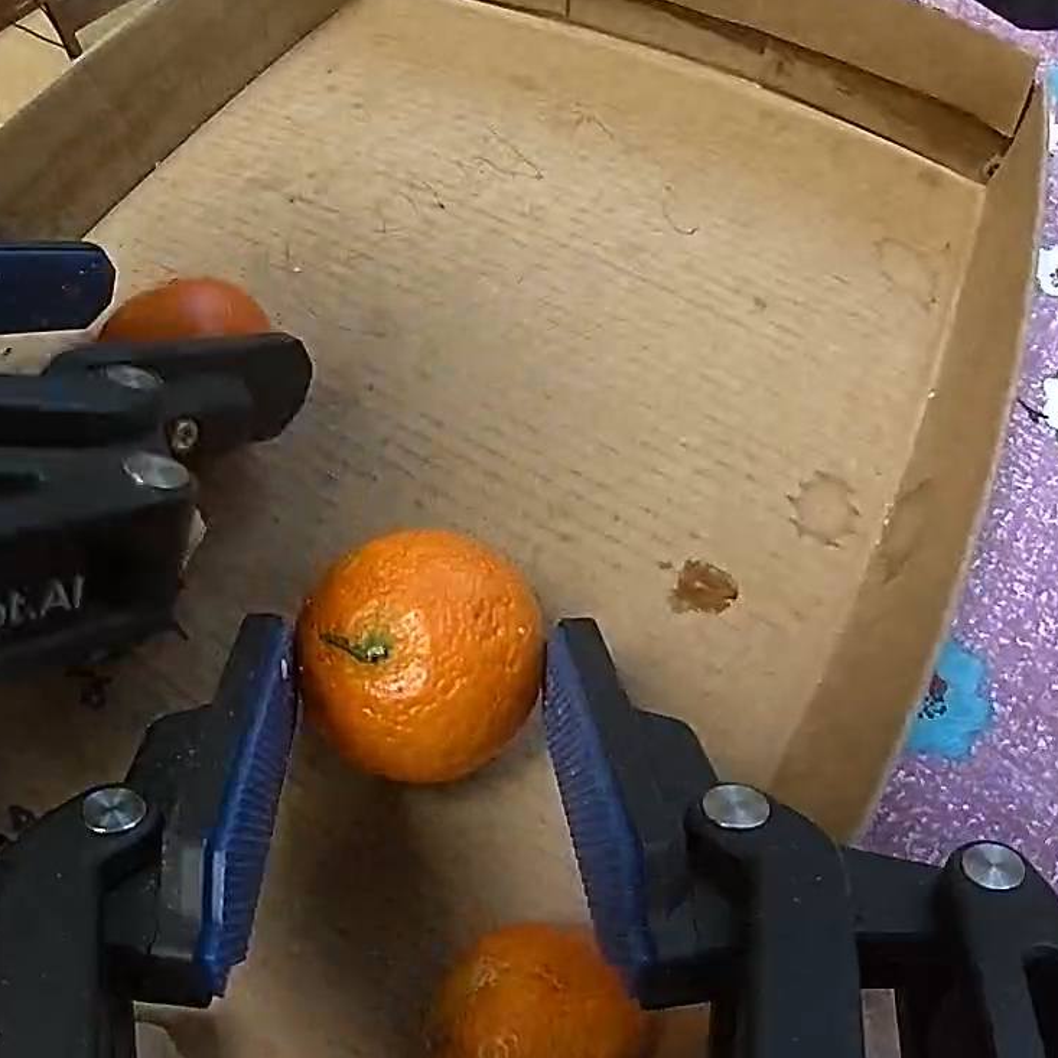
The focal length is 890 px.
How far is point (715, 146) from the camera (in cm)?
19.9
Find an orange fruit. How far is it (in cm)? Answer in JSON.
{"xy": [422, 640], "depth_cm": 11.1}
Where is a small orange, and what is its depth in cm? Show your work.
Pixel: (188, 308)
Endpoints: (111, 314), (257, 304)
Size in the image = √((257 − 111)² + (314 − 304)²) = 146 px
Physical size ≈ 2.8 cm
Depth = focal length × physical size / size in the image = 890 × 2.8 / 146 = 17.1 cm
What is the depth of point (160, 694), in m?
0.143
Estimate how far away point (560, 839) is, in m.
0.123
